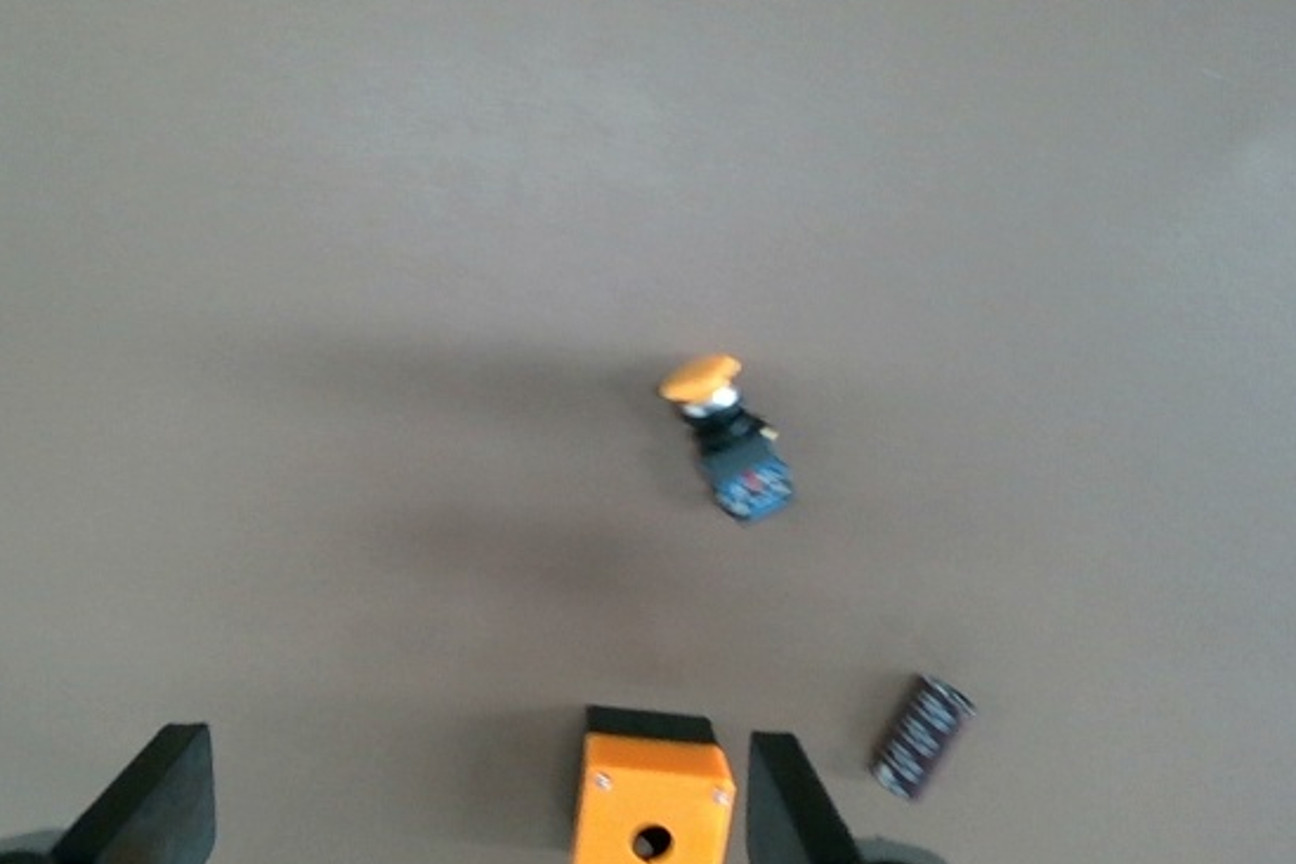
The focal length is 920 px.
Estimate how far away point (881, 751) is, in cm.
50.3
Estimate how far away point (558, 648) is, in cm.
50.2
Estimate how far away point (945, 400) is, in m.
0.47
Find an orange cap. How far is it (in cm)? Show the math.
Pixel: (697, 381)
Opposite edges: (671, 400), (730, 356)
Span in the image = √((730 − 671)² + (400 − 356)²) = 74 px
Actual span ≈ 3.6 cm
Depth = focal length × actual span / span in the image = 920 × 3.6 / 74 = 44.8 cm
